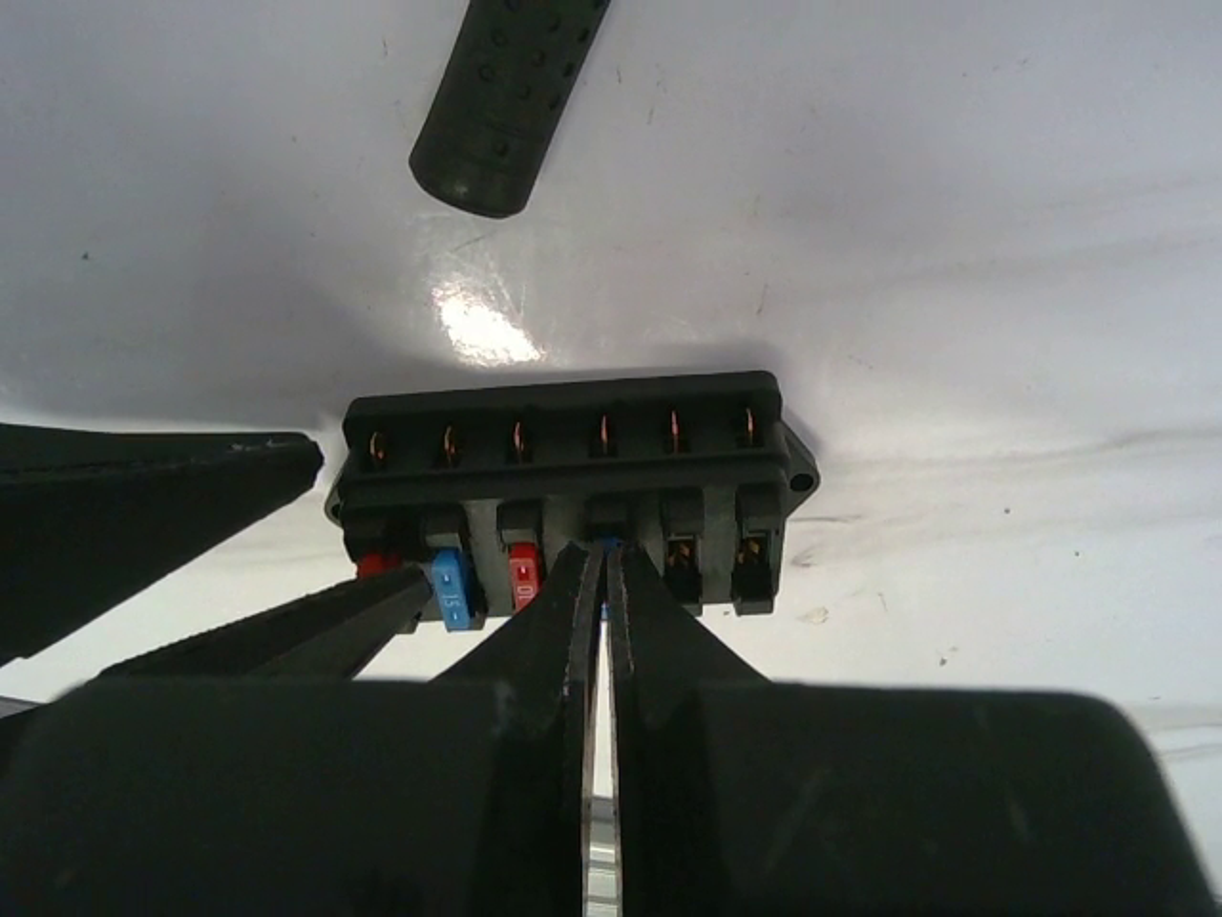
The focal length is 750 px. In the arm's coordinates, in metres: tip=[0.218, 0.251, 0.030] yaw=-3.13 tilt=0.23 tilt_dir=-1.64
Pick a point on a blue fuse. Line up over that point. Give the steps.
Blue fuse: pixel (451, 572)
Spot straight below the gripper: (588, 532)
Gap right in the picture ≈ -0.028 m
Gap up in the picture ≈ -0.005 m
Picture right, in the arm's axes = (cos(yaw), sin(yaw)) = (cos(-3.13), sin(-3.13)) = (-1.000, -0.012)
Picture up, in the arm's axes = (-sin(yaw), cos(yaw)) = (0.012, -1.000)
Move = gap right * picture right + gap up * picture up = -0.028 * (-1.000, -0.012) + (-0.005) * (0.012, -1.000) = (0.028, 0.005) m
Target = tip + move = (0.218, 0.251) + (0.028, 0.005) = (0.246, 0.256) m
Distance to move = sqrt(0.028^2 + 0.005^2) = 0.028 m
Lined up already (within 0.02 m)? 0.028 >= 0.02, so no
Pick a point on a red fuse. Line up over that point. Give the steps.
Red fuse: pixel (524, 554)
Spot straight below the gripper: (588, 532)
Gap right in the picture ≈ -0.013 m
Gap up in the picture ≈ -0.004 m
Picture right, in the arm's axes = (cos(yaw), sin(yaw)) = (cos(-3.13), sin(-3.13)) = (-1.000, -0.012)
Picture up, in the arm's axes = (-sin(yaw), cos(yaw)) = (0.012, -1.000)
Move = gap right * picture right + gap up * picture up = -0.013 * (-1.000, -0.012) + (-0.004) * (0.012, -1.000) = (0.013, 0.004) m
Target = tip + move = (0.218, 0.251) + (0.013, 0.004) = (0.231, 0.255) m
Distance to move = sqrt(0.013^2 + 0.004^2) = 0.014 m
Lined up already (within 0.02 m)? 0.014 < 0.02, so yes
